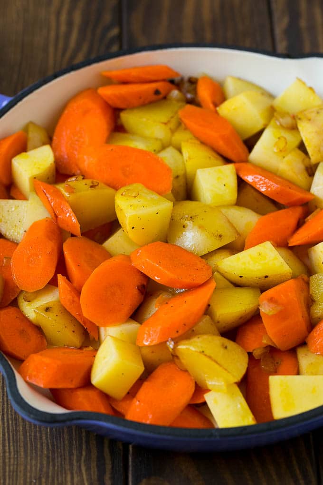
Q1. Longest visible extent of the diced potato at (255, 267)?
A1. 3.2 cm.

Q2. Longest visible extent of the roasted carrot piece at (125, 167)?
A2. 4.7 cm.

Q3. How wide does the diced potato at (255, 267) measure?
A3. 1.9 cm.

